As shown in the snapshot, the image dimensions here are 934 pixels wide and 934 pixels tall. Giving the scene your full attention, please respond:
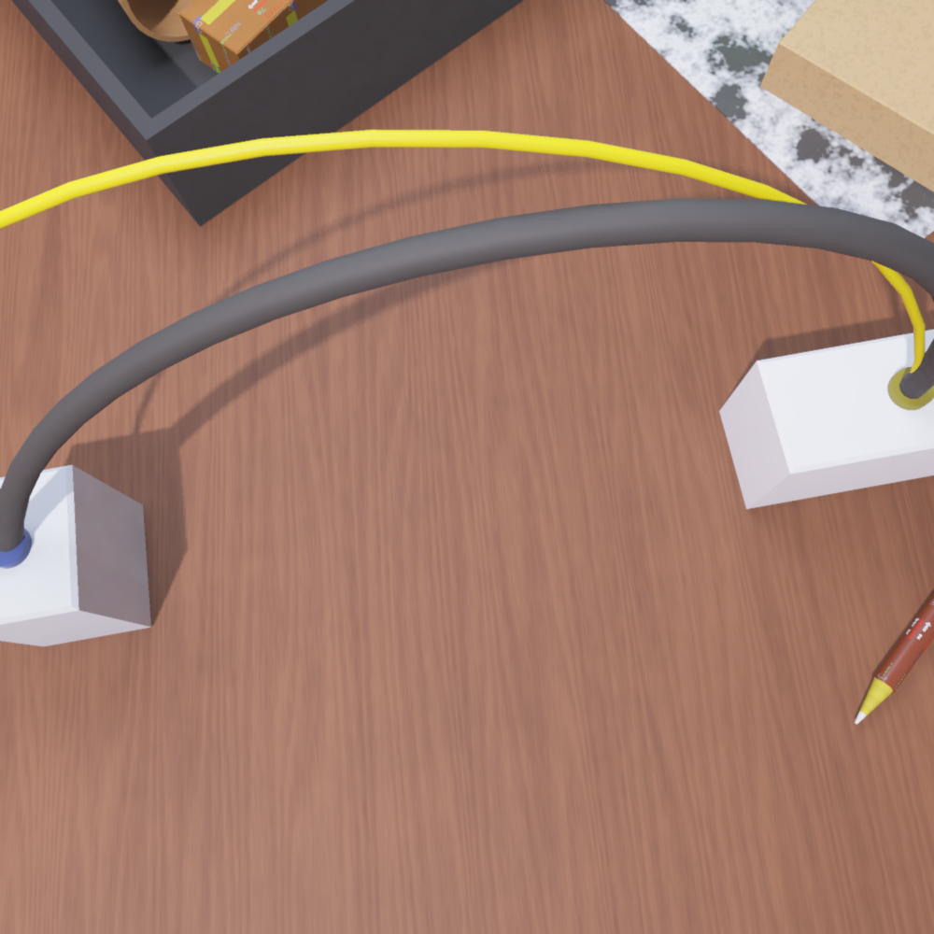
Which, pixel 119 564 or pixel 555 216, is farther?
pixel 119 564

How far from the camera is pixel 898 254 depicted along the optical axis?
222mm

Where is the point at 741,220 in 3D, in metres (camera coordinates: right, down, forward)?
(0.067, -0.060, 0.204)

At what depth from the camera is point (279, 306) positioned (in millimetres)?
226

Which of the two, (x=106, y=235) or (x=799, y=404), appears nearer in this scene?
(x=799, y=404)

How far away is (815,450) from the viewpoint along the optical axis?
354 mm

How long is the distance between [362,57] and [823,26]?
25.0 centimetres

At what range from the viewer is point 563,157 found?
478mm

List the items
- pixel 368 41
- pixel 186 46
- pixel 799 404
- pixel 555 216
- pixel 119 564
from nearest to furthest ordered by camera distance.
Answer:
1. pixel 555 216
2. pixel 799 404
3. pixel 119 564
4. pixel 368 41
5. pixel 186 46

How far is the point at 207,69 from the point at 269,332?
0.580 ft

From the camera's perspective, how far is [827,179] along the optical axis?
1.533 ft

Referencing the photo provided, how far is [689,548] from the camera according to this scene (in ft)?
1.358

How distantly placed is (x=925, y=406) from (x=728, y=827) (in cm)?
20.5

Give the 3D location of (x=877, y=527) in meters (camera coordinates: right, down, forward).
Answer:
(0.203, 0.030, 0.413)

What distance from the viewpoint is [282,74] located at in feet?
1.399

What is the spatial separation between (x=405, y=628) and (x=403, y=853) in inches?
3.97

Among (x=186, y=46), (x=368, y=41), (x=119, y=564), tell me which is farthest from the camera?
(x=186, y=46)

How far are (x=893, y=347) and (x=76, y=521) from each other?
0.359 meters

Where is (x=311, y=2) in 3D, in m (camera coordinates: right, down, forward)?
(-0.089, -0.266, 0.479)

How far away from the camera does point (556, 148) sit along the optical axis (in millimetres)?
195

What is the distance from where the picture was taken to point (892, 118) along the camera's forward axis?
1.451 ft

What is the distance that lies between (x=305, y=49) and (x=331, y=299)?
26.5cm
